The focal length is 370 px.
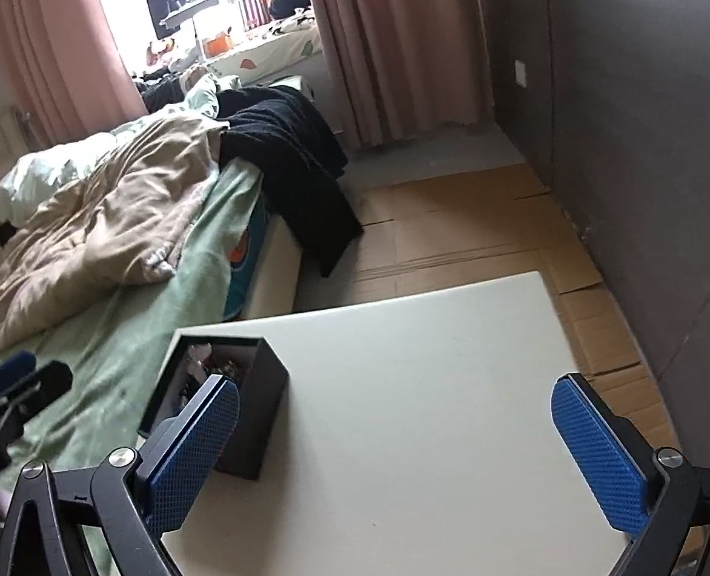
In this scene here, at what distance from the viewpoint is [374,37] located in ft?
4.161

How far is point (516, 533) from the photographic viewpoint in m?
0.198

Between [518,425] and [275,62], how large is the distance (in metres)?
1.746

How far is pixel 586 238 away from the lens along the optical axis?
0.888 meters

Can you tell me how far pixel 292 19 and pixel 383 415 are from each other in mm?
1729

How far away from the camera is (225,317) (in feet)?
2.132

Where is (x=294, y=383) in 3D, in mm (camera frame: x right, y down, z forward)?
(-59, 92, 349)

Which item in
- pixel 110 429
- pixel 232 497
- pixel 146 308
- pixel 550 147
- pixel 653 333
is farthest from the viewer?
pixel 550 147

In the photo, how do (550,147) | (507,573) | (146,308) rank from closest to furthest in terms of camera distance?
(507,573) < (146,308) < (550,147)

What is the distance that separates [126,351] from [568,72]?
1.114 meters

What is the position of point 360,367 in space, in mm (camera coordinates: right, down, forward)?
(4, 74, 340)

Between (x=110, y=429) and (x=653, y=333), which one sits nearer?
(x=110, y=429)

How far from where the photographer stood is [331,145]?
126.1cm

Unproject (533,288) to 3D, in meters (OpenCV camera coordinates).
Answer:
(0.174, 0.001, 0.337)

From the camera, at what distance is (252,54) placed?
1449mm

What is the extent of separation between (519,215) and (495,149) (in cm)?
50.1

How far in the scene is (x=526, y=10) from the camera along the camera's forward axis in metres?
0.822

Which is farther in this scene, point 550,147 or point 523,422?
point 550,147

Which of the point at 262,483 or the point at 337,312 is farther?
the point at 337,312

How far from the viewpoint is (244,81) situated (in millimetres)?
1511

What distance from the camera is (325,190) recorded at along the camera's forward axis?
3.502ft

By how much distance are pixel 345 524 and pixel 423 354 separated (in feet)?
0.540

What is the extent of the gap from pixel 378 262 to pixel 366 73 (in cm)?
86.1
